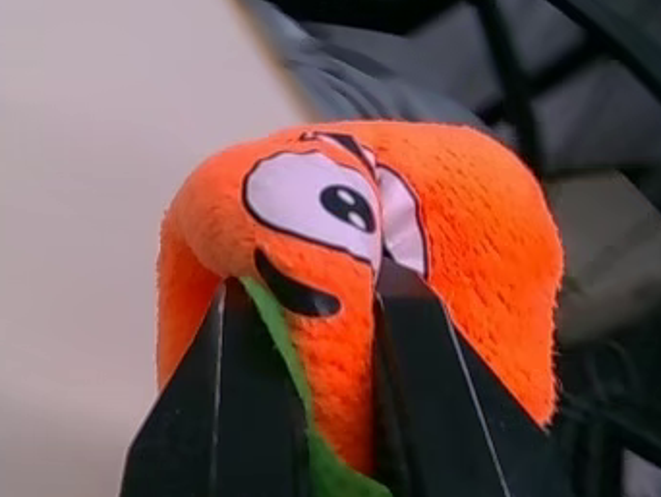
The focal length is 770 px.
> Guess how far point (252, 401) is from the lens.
Around 67 millimetres
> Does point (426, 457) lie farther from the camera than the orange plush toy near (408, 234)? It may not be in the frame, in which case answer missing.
No
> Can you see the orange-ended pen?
No
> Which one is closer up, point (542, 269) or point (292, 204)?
Point (292, 204)
